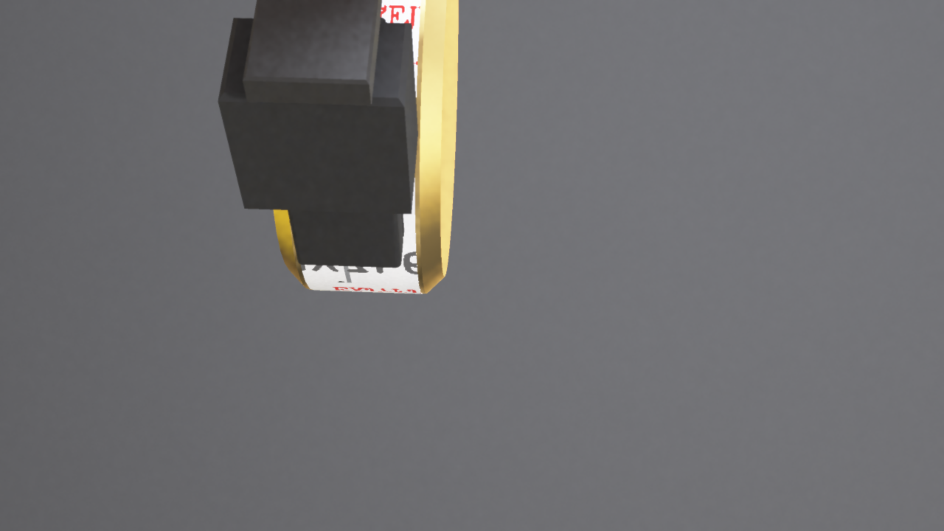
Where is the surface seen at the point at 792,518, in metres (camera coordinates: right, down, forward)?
(0.128, 0.101, 0.540)

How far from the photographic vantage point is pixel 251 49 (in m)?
0.208

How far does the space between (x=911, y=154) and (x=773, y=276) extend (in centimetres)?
10.3

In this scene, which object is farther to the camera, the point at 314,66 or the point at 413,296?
the point at 413,296

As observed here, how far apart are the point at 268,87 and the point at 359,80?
14 mm

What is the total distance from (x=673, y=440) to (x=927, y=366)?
0.386 ft

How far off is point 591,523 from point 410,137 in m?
0.342

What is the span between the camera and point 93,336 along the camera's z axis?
587mm

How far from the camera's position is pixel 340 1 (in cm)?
21.4

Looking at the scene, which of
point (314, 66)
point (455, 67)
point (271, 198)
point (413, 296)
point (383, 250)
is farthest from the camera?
point (413, 296)

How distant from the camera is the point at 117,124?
2.148 feet

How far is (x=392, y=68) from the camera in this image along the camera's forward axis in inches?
8.42

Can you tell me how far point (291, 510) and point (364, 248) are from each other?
0.981ft

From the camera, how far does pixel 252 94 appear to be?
20.8cm

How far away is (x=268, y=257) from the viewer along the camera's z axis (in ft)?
2.004

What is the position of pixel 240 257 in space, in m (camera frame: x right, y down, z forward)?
(-0.105, -0.004, 0.611)

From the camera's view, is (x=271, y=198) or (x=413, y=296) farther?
(x=413, y=296)

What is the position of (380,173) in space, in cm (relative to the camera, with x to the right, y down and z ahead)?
(-1.5, -1.5, 22.6)

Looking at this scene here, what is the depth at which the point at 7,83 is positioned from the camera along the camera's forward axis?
26.34 inches

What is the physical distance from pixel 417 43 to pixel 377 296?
337 millimetres

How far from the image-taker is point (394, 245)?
26.4 centimetres

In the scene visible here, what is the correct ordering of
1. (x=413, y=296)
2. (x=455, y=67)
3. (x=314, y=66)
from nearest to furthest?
(x=314, y=66) < (x=455, y=67) < (x=413, y=296)
